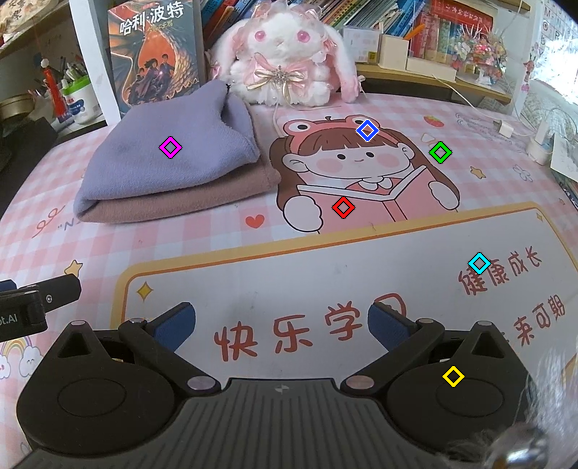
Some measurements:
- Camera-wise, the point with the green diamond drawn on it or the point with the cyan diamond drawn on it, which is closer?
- The point with the cyan diamond drawn on it.
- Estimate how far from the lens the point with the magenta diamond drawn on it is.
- Approx. 22.4 centimetres.
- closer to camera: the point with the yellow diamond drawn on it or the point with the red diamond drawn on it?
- The point with the yellow diamond drawn on it.
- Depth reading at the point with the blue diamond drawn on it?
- Approx. 33.3 centimetres.
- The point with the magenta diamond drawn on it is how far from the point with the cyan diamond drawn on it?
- Approx. 30.2 centimetres.
